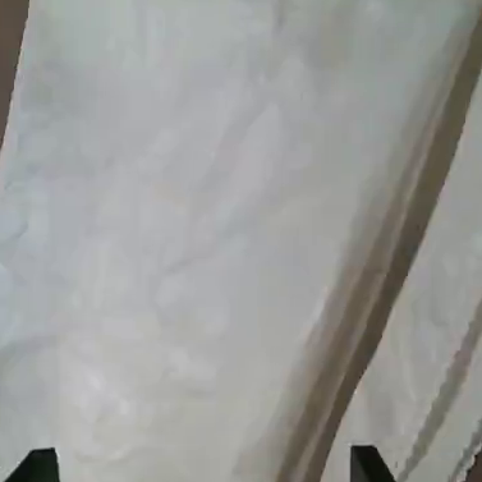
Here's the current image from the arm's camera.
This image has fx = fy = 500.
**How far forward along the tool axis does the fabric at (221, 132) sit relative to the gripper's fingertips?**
128 mm.

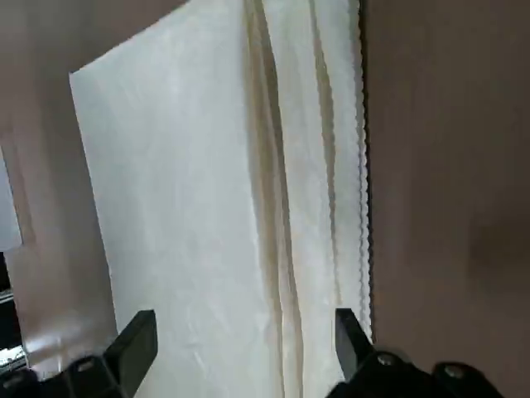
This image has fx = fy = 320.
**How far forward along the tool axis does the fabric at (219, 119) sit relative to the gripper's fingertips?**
109 mm.

